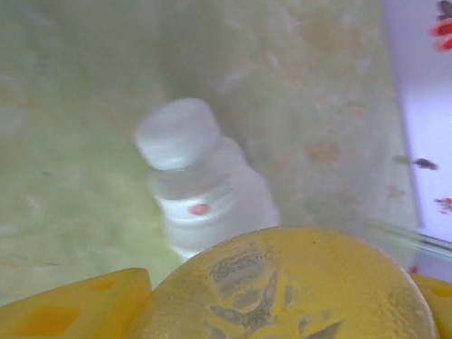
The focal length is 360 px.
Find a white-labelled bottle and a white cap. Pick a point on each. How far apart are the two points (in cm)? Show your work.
White-labelled bottle: at (212, 199), depth ≈ 18.4 cm
White cap: at (180, 133), depth ≈ 17.2 cm
Difference in the image plane ≈ 3.6 cm
Depth difference = 18.4 - 17.2 = 1.2 cm
Total distance = sqrt(difference in the image plane^2 + depth difference^2) = sqrt(3.6^2 + 1.2^2) = 3.8 cm
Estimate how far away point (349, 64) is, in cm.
39.6
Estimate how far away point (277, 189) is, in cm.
32.8
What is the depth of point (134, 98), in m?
0.20
